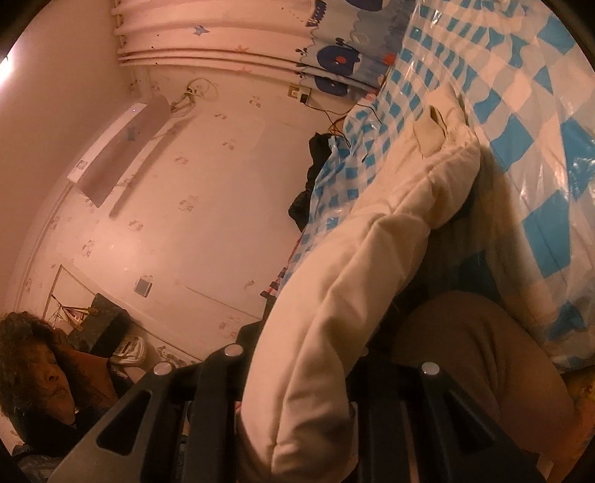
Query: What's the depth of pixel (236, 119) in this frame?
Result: Looks like 1.58 m.
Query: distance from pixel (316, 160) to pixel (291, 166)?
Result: The distance is about 0.37 m.
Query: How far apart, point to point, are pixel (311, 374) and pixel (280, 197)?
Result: 1.34 m
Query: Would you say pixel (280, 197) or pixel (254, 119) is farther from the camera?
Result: Pixel (254, 119) is further away.
